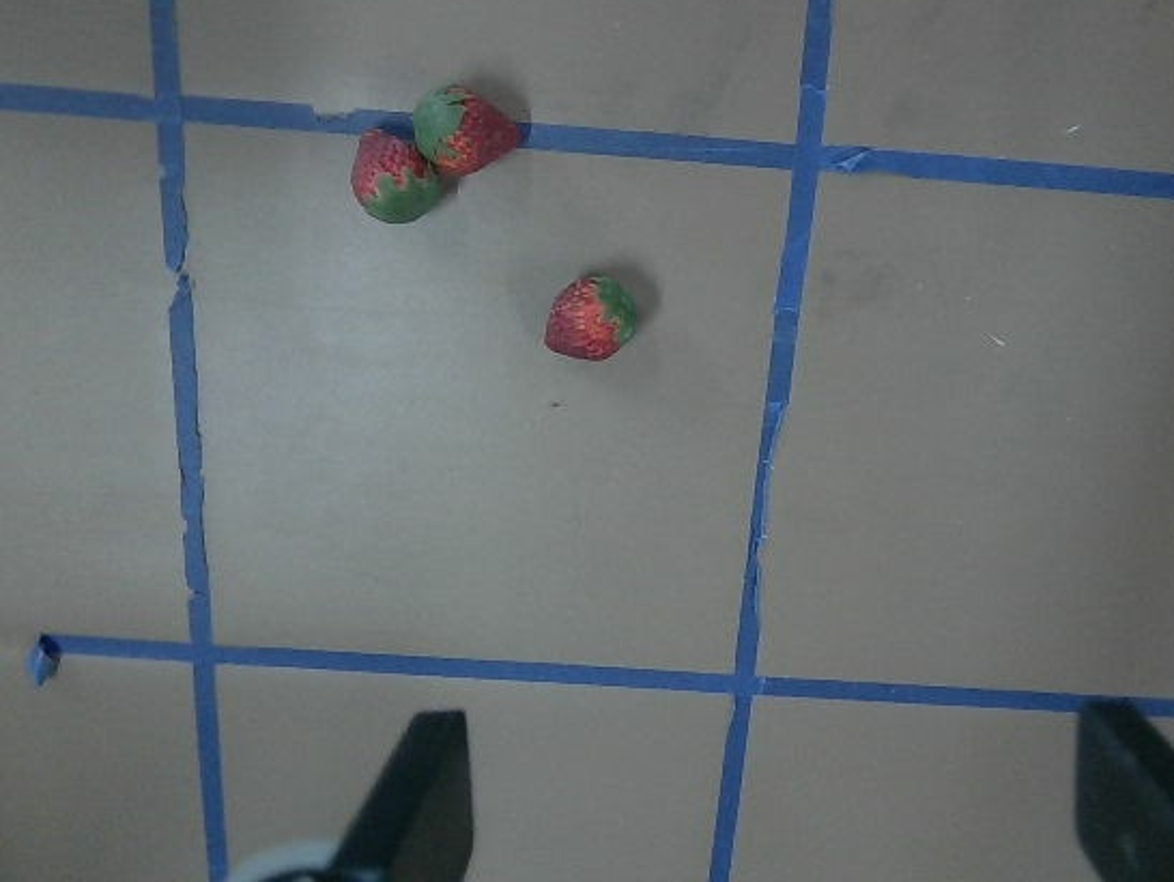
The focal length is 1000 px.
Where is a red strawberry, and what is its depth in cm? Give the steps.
Position in the image: (590, 323)
Endpoints: (553, 307), (634, 328)
Apparent size = sqrt((634 - 553)^2 + (328 - 307)^2) = 84 px
True size ≈ 3.2 cm
Distance = focal length * true size / apparent size = 1000 * 3.2 / 84 = 38.1 cm
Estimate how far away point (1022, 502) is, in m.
0.43
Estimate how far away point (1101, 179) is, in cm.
39.0
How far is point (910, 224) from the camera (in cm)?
39.4
